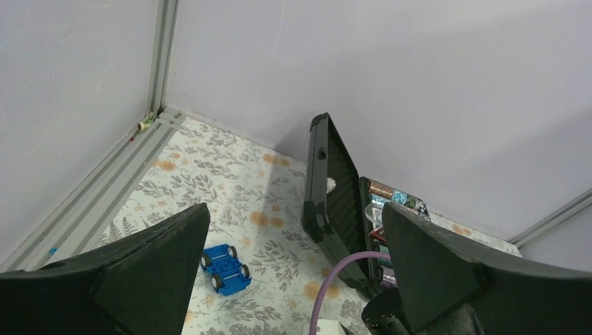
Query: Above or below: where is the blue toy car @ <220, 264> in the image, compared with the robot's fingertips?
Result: below
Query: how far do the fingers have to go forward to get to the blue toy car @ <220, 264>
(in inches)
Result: approx. 4.6 in
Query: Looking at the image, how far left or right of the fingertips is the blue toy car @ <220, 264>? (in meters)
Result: 0.124 m to the left
